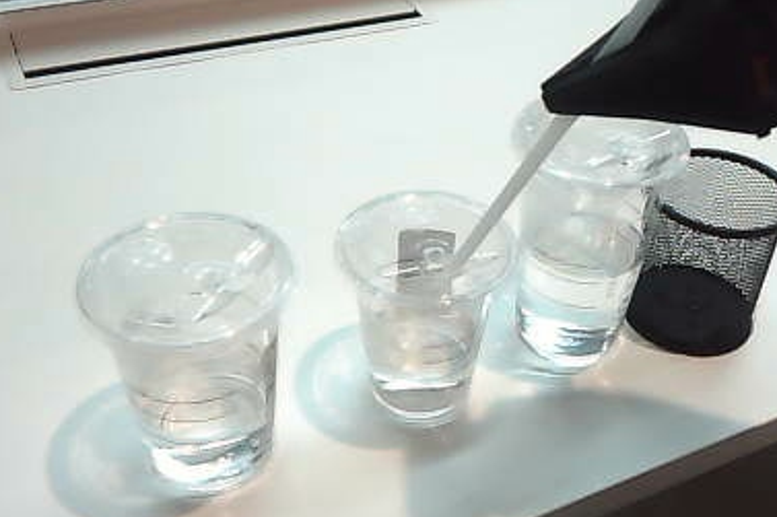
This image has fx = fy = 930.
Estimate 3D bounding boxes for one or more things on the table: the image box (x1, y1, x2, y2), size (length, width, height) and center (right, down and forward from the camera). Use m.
1. clear plastic cup: [76, 214, 293, 494], [0.087, 0.079, 0.127], [-0.093, 0.056, 0.476] m
2. clear plastic cup: [336, 192, 515, 426], [0.089, 0.072, 0.111], [0.020, 0.034, 0.518] m

